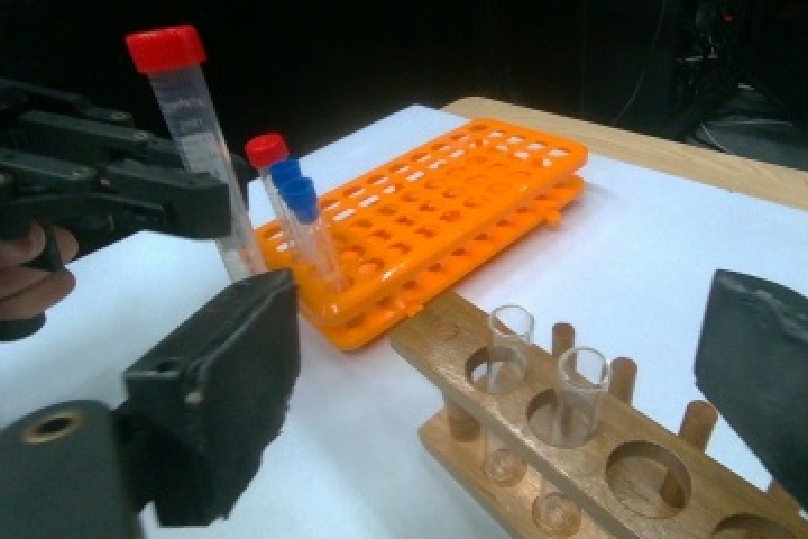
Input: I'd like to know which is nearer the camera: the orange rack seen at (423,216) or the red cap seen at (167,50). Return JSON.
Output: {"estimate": "red cap"}
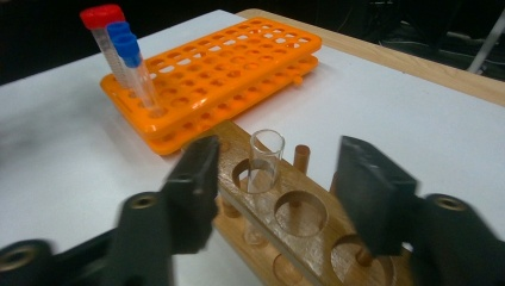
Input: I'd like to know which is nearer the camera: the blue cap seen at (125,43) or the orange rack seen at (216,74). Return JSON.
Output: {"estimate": "blue cap"}
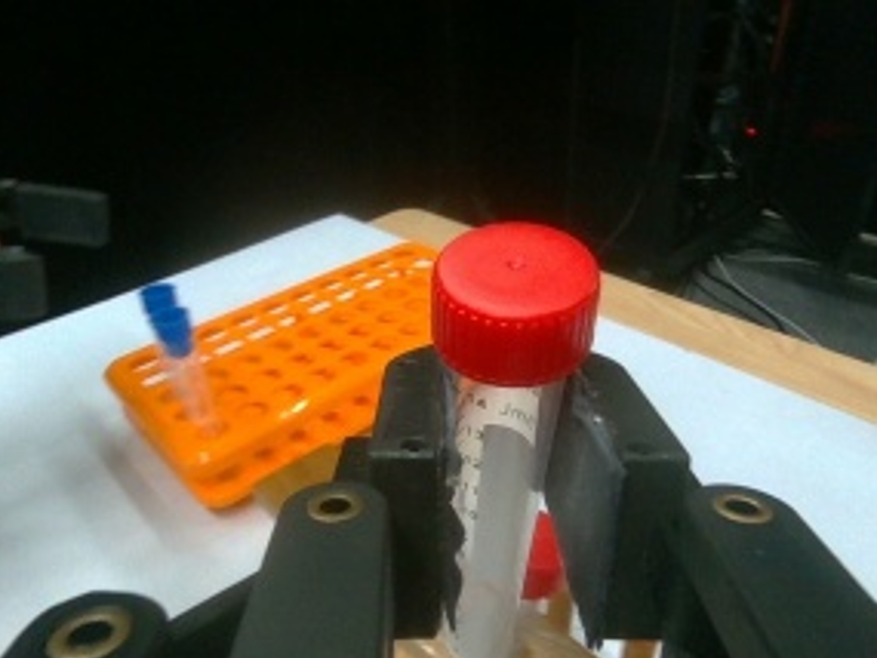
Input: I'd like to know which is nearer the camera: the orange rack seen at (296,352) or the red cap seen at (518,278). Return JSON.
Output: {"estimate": "red cap"}
